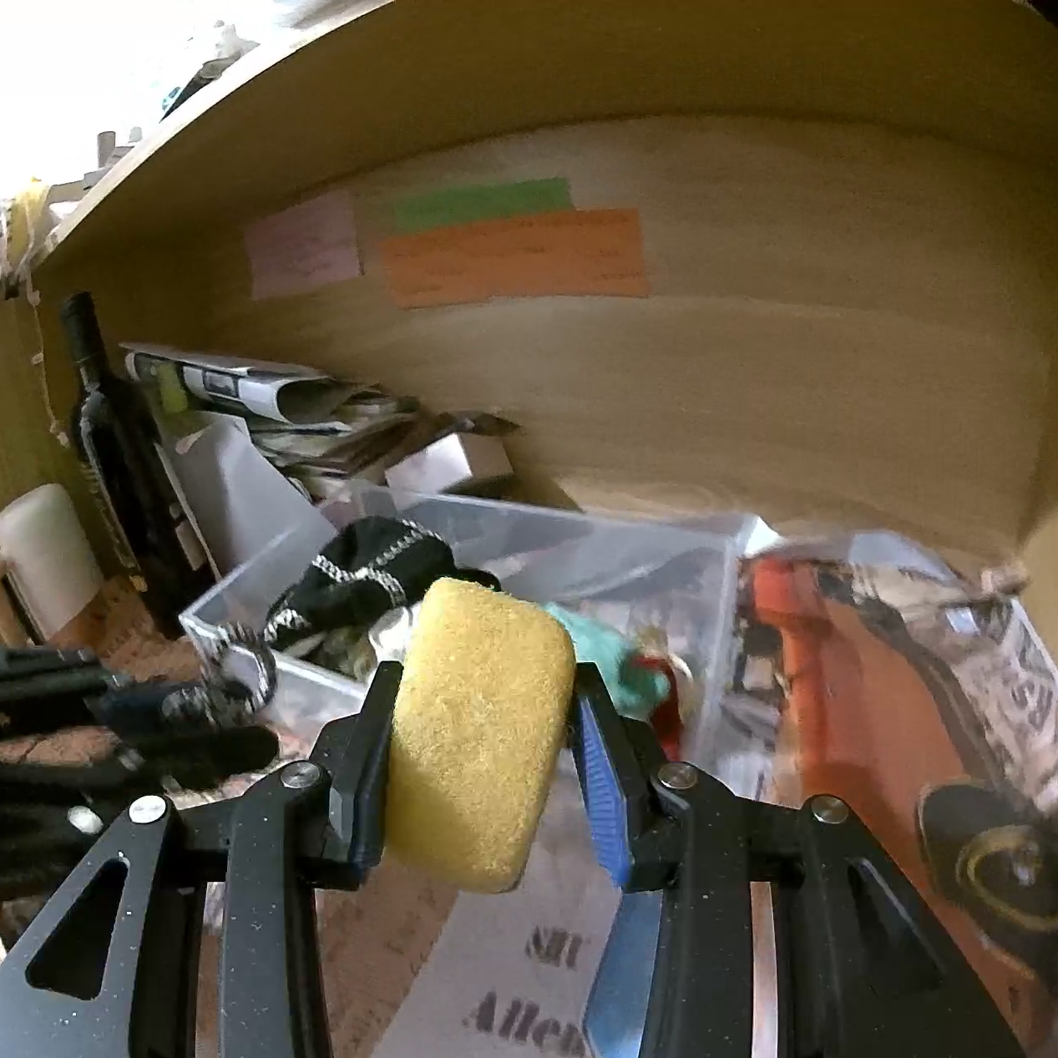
Which way would you flick the yellow sponge, right or left from the camera's view, to widen its gap to the white mug?
(1) right
(2) left
-> 1
Someone behind the camera has a finger on the white mug. Should I tell them to slide it right or left to reach the yellow sponge?
(1) left
(2) right
-> 2
